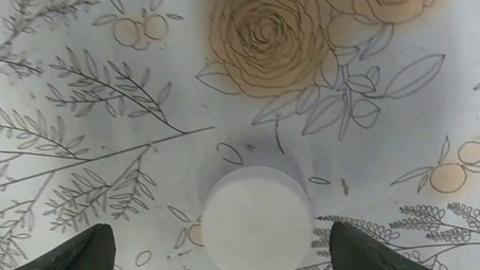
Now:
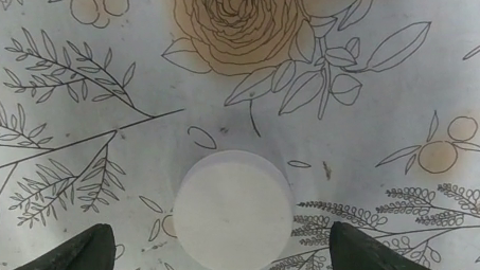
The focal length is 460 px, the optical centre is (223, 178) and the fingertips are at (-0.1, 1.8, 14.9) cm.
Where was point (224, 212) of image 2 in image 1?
[250, 224]
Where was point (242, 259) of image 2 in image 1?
[262, 268]
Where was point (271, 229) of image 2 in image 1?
[291, 240]
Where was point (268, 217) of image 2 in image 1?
[289, 229]
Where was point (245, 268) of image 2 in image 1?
out of view
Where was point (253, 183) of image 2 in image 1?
[278, 198]
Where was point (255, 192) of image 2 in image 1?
[280, 205]
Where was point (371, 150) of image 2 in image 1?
[386, 170]
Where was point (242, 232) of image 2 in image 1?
[266, 242]
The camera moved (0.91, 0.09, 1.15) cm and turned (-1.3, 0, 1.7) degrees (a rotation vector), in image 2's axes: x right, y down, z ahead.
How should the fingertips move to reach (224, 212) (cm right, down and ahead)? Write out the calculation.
Match in image 1: (250, 224)
Lens distortion: small
With the camera's turn undone = (250, 224) rotated by (1.3, 0, -1.7) degrees = (251, 213)
Parallax in x = 251 - 224 = 27 px
Pixels from centre = 251 - 223 = 28 px
Depth = (focal length × move right - pixels from centre × move ahead) / parallax = (460 × 0.91 - 28 × 1.15) / 27 = (418.6 - 32.2) / 27 = 386.4 / 27 = 14.3 cm
Right of the camera = (x - centre x) × depth / focal length = (224 - 223) × 14.3 / 460 = 0.0 cm
Down from the camera = (y - centre y) × depth / focal length = (212 - 178) × 14.3 / 460 = 1.1 cm
Offset = (right, down, depth) - fingertips = (0.0, 1.1, 14.3) - (-0.1, 1.8, 14.9) = (0.1, -0.7, -0.6) cm
Would the fingertips close on that exact spot? yes
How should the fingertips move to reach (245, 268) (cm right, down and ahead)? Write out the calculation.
Match in image 1: out of view, so can't triangulate
Depth by eye ≈ 14.7 cm
Right of the camera = (x - centre x) × depth / focal length = (245 - 223) × 14.7 / 460 = 0.7 cm
Down from the camera = (y - centre y) × depth / focal length = (268 - 178) × 14.7 / 460 = 2.9 cm
Offset = (right, down, depth) - fingertips = (0.7, 2.9, 14.7) - (-0.1, 1.8, 14.9) = (0.8, 1.1, -0.2) cm
Would the fingertips close on that exact spot? yes
